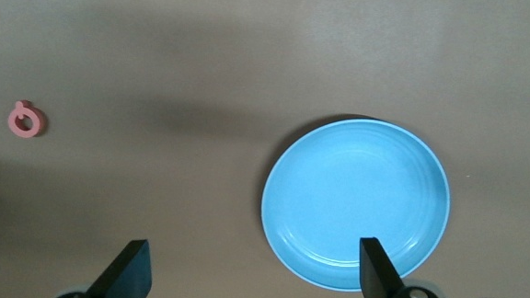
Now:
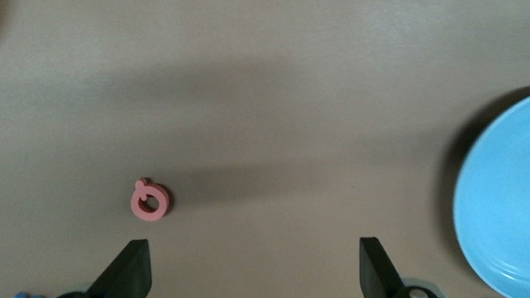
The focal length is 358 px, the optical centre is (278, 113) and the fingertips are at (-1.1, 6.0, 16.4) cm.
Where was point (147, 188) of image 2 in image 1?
[26, 109]
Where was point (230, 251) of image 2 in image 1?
[84, 179]
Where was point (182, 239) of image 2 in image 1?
[47, 159]
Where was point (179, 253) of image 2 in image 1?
[42, 170]
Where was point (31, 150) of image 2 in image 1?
out of view
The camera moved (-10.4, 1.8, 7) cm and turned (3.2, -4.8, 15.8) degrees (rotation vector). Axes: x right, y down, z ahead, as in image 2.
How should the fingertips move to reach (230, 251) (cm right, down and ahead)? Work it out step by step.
In image 1: (84, 179)
Lens distortion: small
Without the rotation = (84, 179) rotated by (-3.2, 4.8, -15.8) degrees = (145, 242)
Disparity in x = 145 - 230 = -85 px
Pixels from centre = 145 - 278 = -133 px
Depth = (focal length * move right - pixels from centre * move ahead) / disparity = (358 * (-10.4) - (-133) * 7) / (-85) = (-3723.2 - (-931)) / (-85) = -2792.2 / (-85) = 32.8 cm
Right of the camera = (x - centre x) * depth / focal length = (230 - 278) * 32.8 / 358 = -4.4 cm
Down from the camera = (y - centre y) * depth / focal length = (251 - 113) * 32.8 / 358 = 12.6 cm
Offset = (right, down, depth) - fingertips = (-4.4, 12.6, 32.8) - (-1.1, 6.0, 16.4) = (-3.3, 6.6, 16.4) cm
Between the fingers? no
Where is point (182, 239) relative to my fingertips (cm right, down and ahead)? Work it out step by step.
In image 1: (47, 159)
Lens distortion: small
Without the rotation = (47, 159) rotated by (-3.2, 4.8, -15.8) degrees = (107, 232)
Disparity in x = 107 - 182 = -75 px
Pixels from centre = 107 - 278 = -171 px
Depth = (focal length * move right - pixels from centre * move ahead) / disparity = (358 * (-10.4) - (-171) * 7) / (-75) = (-3723.2 - (-1197)) / (-75) = -2526.2 / (-75) = 33.7 cm
Right of the camera = (x - centre x) * depth / focal length = (182 - 278) * 33.7 / 358 = -9.0 cm
Down from the camera = (y - centre y) * depth / focal length = (239 - 113) * 33.7 / 358 = 11.9 cm
Offset = (right, down, depth) - fingertips = (-9.0, 11.9, 33.7) - (-1.1, 6.0, 16.4) = (-7.9, 5.9, 17.3) cm
Between the fingers? no
